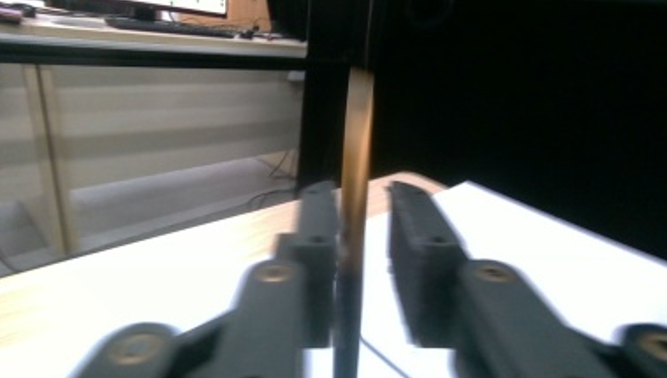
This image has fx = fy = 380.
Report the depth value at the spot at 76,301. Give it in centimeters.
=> Around 26.9 cm.
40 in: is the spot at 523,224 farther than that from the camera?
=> No
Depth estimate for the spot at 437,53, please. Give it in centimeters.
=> About 130.5 cm.
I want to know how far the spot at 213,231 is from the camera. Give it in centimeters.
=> Somewhere near 38.7 cm.
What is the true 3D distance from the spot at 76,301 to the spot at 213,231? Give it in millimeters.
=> Straight line: 139 mm.
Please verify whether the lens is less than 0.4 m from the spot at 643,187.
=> No
